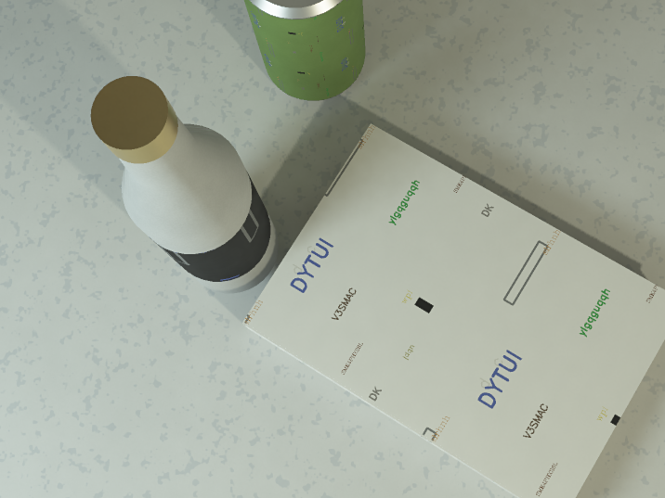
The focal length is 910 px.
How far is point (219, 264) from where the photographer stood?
485 millimetres

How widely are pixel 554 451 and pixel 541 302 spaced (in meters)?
0.084

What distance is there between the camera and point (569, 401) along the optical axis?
51.4cm

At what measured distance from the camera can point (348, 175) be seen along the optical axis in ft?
1.808

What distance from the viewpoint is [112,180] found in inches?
23.10

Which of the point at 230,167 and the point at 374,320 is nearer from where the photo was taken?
the point at 230,167

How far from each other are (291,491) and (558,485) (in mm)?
153

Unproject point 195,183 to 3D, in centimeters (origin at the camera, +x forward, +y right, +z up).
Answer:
(40.1, -6.0, 2.9)

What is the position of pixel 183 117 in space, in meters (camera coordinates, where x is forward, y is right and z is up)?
(0.593, -0.097, 0.086)

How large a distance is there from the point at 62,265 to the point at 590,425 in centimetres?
33.3

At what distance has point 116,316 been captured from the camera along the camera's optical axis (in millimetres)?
567

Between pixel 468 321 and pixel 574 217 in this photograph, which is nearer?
pixel 468 321

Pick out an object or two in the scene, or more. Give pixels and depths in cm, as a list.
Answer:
- bottle [186,187]: 39.9 cm
- book [465,320]: 52.8 cm
- can [307,30]: 48.8 cm

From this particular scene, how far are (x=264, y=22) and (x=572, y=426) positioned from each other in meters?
0.280

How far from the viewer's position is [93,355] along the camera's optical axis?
56.2cm

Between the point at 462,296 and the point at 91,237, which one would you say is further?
the point at 91,237

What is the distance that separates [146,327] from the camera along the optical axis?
1.851 feet

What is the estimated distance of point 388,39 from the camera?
597 millimetres
